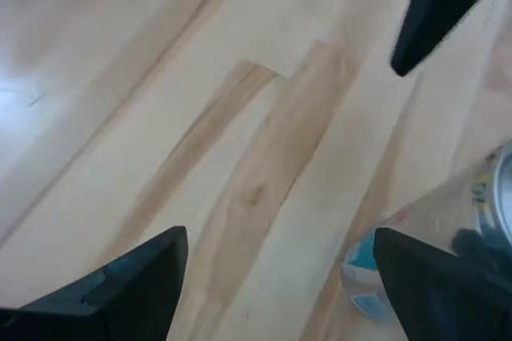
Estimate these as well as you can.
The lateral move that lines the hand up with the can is 0.051 metres to the right.
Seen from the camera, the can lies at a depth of 0.081 metres.
